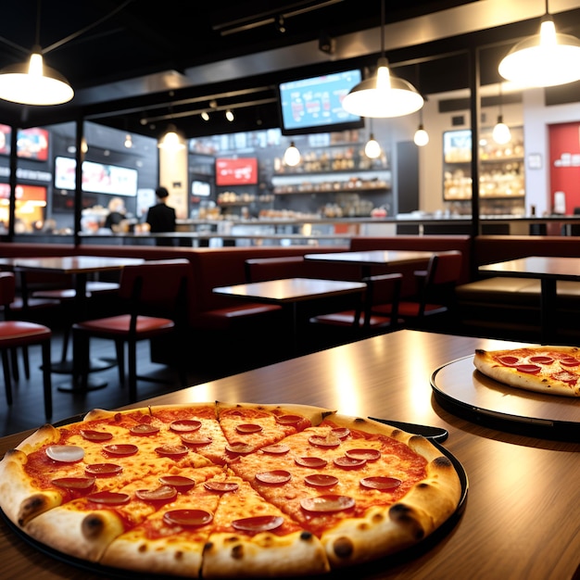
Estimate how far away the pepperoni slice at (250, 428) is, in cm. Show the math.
Edges: (235, 429), (262, 429)
Physical span ≈ 3.6 cm
Apparent span = 262 − 235 = 27 px
Focal length ≈ 580 px
Depth = focal length × physical span ÷ apparent span = 580 × 3.6 ÷ 27 = 77.3 cm
